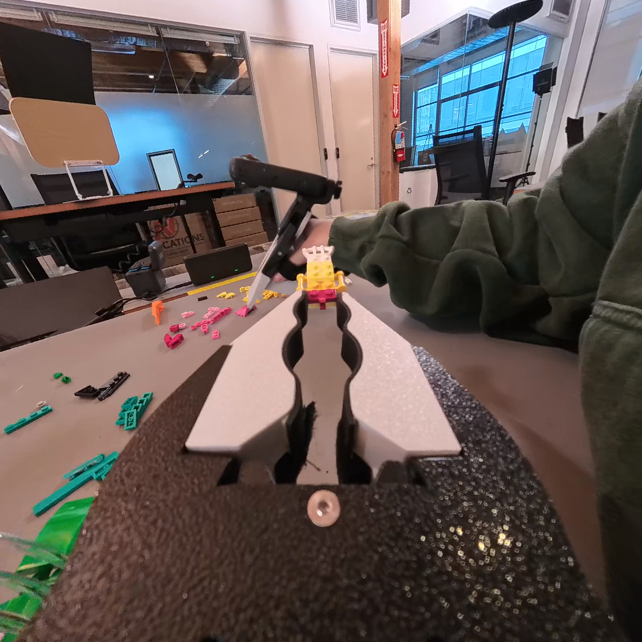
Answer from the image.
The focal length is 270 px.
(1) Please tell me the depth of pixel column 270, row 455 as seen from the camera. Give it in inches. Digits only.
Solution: 2.8
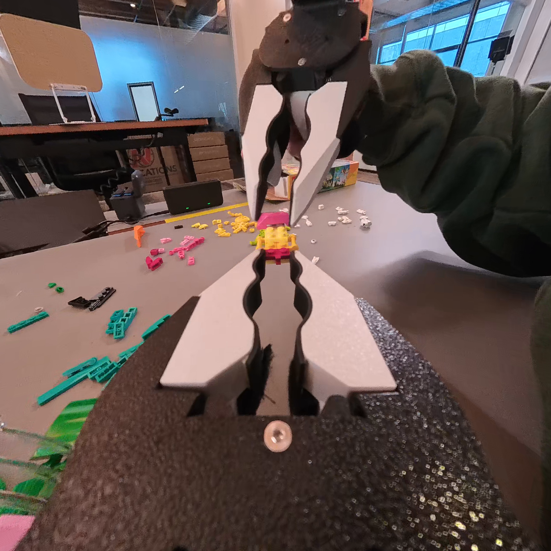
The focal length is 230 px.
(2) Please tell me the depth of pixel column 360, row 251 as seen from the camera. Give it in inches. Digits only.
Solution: 13.8
